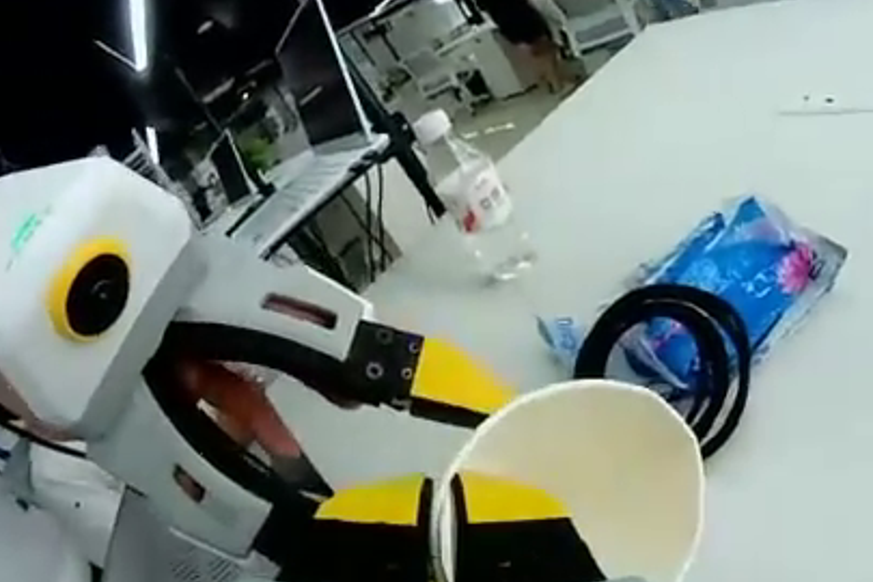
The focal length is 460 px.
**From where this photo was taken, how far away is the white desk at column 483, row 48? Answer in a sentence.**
From the viewpoint of this photo, the white desk at column 483, row 48 is 411 centimetres away.

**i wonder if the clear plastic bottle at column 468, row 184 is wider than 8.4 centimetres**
no

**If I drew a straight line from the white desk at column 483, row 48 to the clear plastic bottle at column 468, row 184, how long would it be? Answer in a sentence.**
The 3D distance between the white desk at column 483, row 48 and the clear plastic bottle at column 468, row 184 comes to 430 centimetres.

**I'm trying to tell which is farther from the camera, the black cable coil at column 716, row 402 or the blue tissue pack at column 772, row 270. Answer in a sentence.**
Of the black cable coil at column 716, row 402 and the blue tissue pack at column 772, row 270, the one with the larger depth is the blue tissue pack.

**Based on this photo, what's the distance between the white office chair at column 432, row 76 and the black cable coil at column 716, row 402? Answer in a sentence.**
The white office chair at column 432, row 76 and the black cable coil at column 716, row 402 are 507 centimetres apart.

